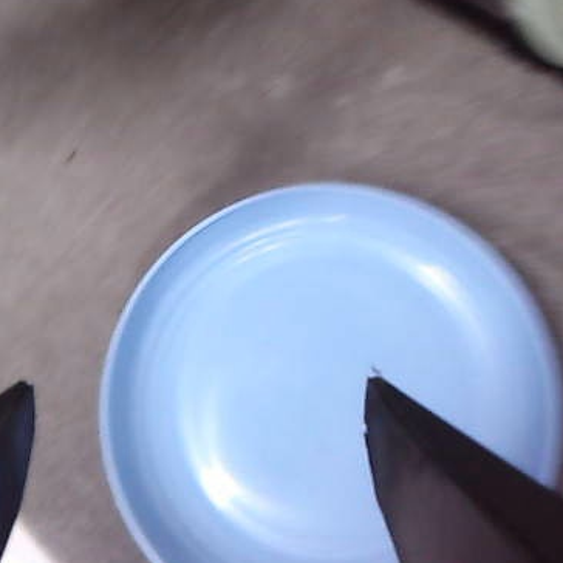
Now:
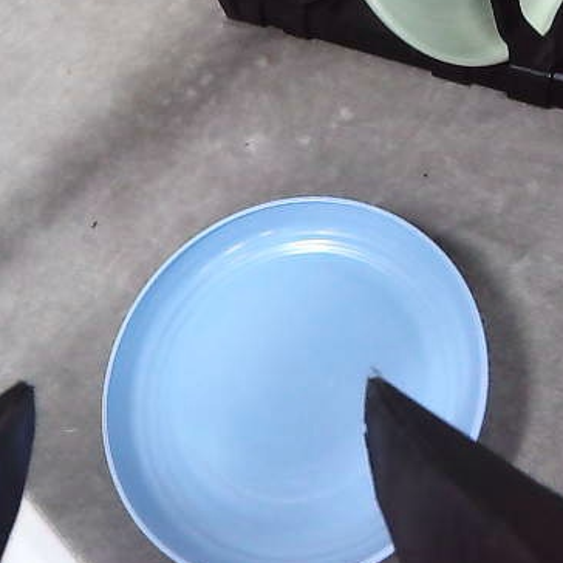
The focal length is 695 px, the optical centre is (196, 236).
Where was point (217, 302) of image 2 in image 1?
[236, 290]
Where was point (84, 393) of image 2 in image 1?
[63, 370]
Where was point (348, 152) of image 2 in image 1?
[395, 127]
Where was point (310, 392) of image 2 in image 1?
[345, 414]
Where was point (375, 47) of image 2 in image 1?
out of view
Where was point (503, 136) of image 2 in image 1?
out of view
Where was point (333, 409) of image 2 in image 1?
hidden
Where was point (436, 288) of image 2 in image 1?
[507, 326]
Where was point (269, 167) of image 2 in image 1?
[298, 127]
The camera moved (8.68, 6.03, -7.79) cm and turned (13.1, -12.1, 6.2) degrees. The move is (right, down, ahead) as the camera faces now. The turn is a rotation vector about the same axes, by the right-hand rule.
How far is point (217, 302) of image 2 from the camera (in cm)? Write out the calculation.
Match in image 1: (236, 290)
Lens distortion: small
Without the rotation = (236, 290) rotated by (-13.1, 12.1, -6.2) degrees = (408, 448)
Parallax in x = 408 - 217 = 191 px
Pixels from centre = 408 - 196 = 212 px
Depth = (focal length * move right - pixels from centre * move ahead) / parallax = (695 * 8.68 - 212 * (-7.79)) / 191 = (6032.6 - (-1651.48)) / 191 = 7684.08 / 191 = 40.2 cm
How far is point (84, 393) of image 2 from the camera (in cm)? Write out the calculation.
Match in image 1: (63, 370)
Lens distortion: small
Without the rotation = (63, 370) rotated by (-13.1, 12.1, -6.2) degrees = (232, 549)
Parallax in y = 549 - 393 = 156 px
Pixels from centre = 549 - 236 = 313 px
Depth = (focal length * move down - pixels from centre * move ahead) / parallax = (695 * 6.03 - 313 * (-7.79)) / 156 = (4190.85 - (-2438.27)) / 156 = 6629.12 / 156 = 42.5 cm
